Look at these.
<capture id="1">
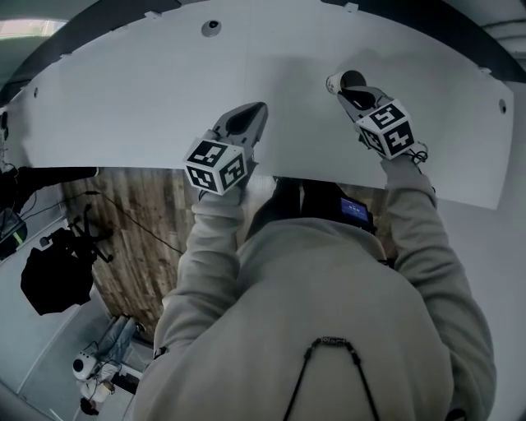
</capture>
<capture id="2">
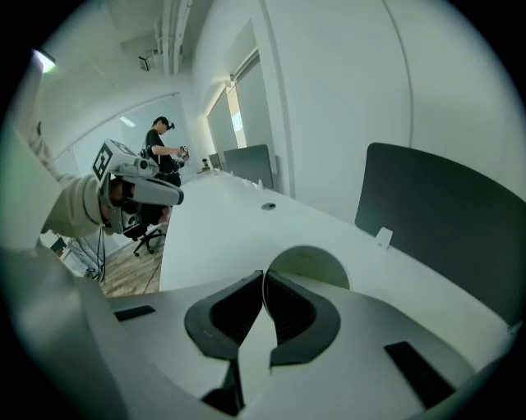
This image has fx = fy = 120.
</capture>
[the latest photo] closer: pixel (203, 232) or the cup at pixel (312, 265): the cup at pixel (312, 265)
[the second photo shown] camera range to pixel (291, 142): 21.4 inches
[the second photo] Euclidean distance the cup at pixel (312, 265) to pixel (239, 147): 58.0 inches
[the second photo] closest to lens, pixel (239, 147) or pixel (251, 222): pixel (251, 222)
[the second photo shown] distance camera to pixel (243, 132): 46.3 inches
